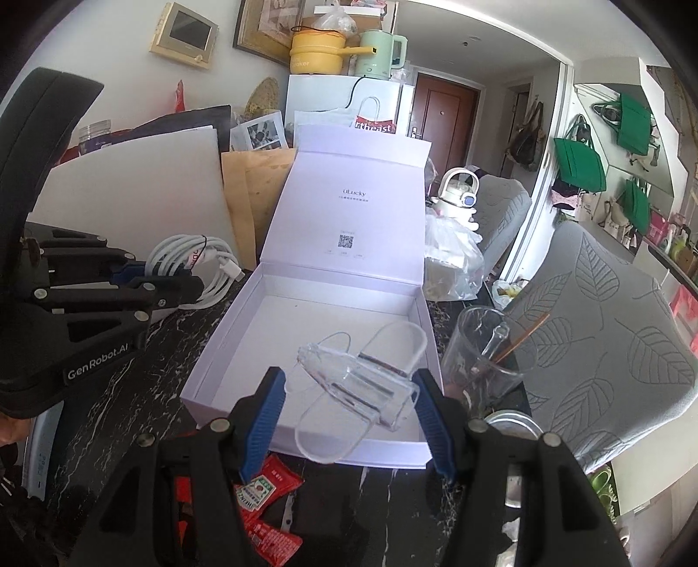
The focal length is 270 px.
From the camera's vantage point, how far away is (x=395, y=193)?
39.3 centimetres

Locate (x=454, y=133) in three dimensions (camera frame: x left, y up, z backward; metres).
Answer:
(-1.562, 2.452, -3.109)

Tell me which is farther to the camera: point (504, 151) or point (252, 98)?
point (504, 151)

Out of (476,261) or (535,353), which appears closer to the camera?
(535,353)

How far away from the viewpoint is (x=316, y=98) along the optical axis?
844mm

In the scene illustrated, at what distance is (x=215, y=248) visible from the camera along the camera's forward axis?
0.17m

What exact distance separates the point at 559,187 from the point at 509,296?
93.7 centimetres

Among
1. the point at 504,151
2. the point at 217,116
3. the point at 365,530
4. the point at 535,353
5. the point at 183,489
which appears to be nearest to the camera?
the point at 183,489

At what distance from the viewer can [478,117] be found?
107.87 inches

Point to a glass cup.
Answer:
[484, 362]

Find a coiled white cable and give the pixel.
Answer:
(192, 262)

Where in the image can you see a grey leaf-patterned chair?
(611, 349)

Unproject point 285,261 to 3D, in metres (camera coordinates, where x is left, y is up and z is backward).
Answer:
(0.083, 0.055, -0.352)

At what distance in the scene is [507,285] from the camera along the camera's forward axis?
1.89 m

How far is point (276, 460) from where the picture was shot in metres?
0.20

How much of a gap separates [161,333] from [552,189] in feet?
7.04

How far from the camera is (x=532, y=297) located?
459mm

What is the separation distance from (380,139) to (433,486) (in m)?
0.48

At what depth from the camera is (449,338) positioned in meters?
0.36

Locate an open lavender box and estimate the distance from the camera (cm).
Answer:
(218, 349), 24.9 cm

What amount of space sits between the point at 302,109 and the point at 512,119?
2673mm
